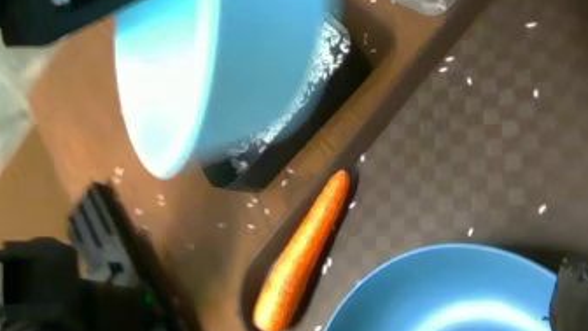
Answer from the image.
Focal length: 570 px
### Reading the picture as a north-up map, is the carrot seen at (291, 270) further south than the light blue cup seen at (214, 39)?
Yes

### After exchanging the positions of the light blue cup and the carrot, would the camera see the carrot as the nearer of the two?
Yes

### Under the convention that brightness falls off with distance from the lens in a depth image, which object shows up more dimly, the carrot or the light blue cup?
The carrot

